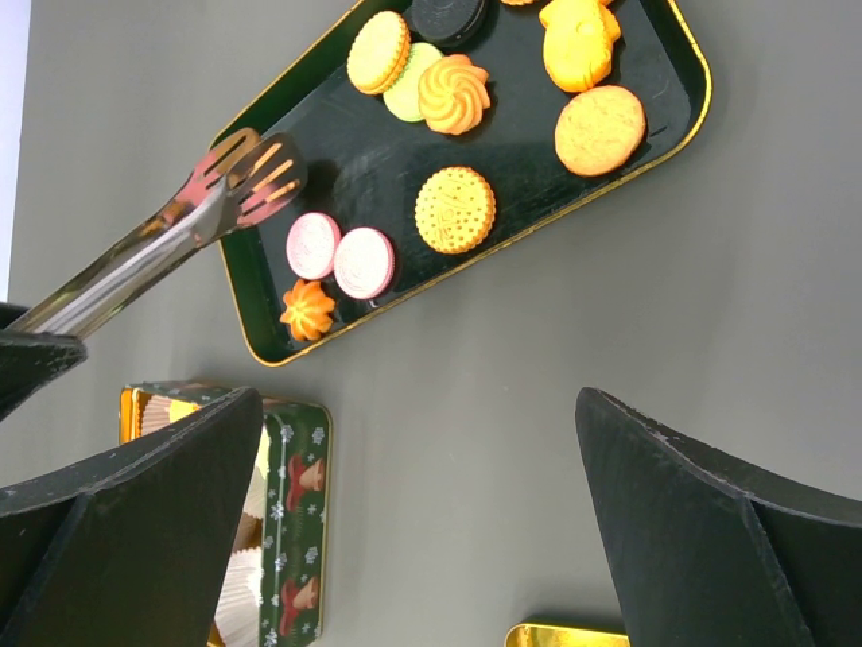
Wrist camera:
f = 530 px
Q1. Which way along the image's horizontal axis does the orange swirl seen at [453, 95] need to go to meet the round orange cookie seen at [600, 131]? Reply with left or right.
A1. right

Q2. Relative to the gripper's fingertips, which is farther away, the orange patterned cookie seen at [310, 306] or the ridged orange cookie seen at [381, 46]?
A2. the ridged orange cookie

Q3. gripper goes 12 centimeters forward, fingertips past the orange swirl?
A3. no

